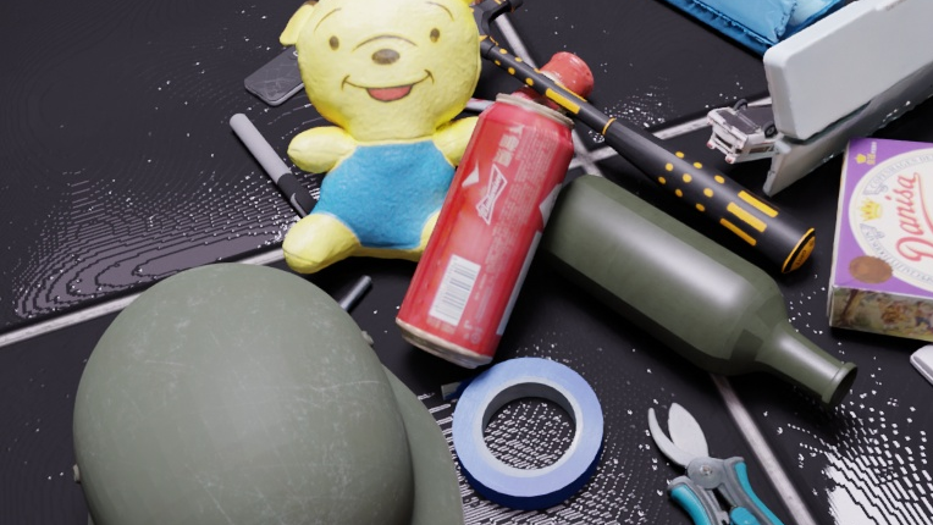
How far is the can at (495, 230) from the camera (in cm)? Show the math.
Opposite edges: (542, 104), (437, 356)
Real size across the line of sight ≈ 17.6 cm
Size in pixels = √((542 − 437)² + (356 − 104)²) = 273 px
Focal length ≈ 1120 px
Depth = focal length × real size / size in pixels = 1120 × 17.6 / 273 = 72.2 cm
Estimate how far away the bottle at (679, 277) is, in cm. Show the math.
Opposite edges: (553, 211), (848, 390)
Real size across the line of sight ≈ 21.7 cm
Size in pixels = √((848 − 553)² + (390 − 211)²) = 345 px
Depth = focal length × real size / size in pixels = 1120 × 21.7 / 345 = 70.4 cm
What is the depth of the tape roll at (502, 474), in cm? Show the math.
Opposite edges: (527, 357), (527, 509)
Real size across the line of sight ≈ 9.3 cm
Size in pixels = 509 − 357 = 152 px
Depth = focal length × real size / size in pixels = 1120 × 9.3 / 152 = 68.5 cm
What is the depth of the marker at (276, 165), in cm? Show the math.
Opposite edges: (232, 115), (309, 212)
Real size across the line of sight ≈ 9.7 cm
Size in pixels = √((309 − 232)² + (212 − 115)²) = 124 px
Depth = focal length × real size / size in pixels = 1120 × 9.7 / 124 = 87.6 cm
